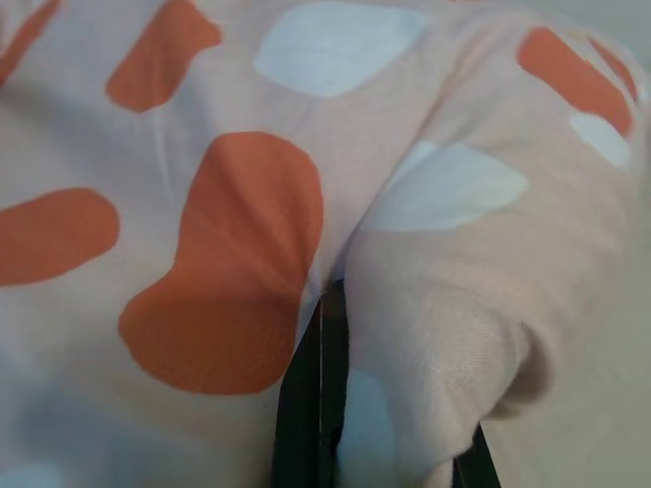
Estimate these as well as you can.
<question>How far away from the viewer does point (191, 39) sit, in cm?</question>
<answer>approx. 12.0 centimetres</answer>
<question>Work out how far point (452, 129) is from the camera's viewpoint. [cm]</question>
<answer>approx. 10.5 centimetres</answer>
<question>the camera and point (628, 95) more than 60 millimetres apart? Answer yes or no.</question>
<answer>yes</answer>
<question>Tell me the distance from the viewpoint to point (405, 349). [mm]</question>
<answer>approx. 63 millimetres</answer>
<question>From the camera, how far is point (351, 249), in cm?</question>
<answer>approx. 8.9 centimetres</answer>
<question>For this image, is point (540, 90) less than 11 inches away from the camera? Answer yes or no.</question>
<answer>yes</answer>
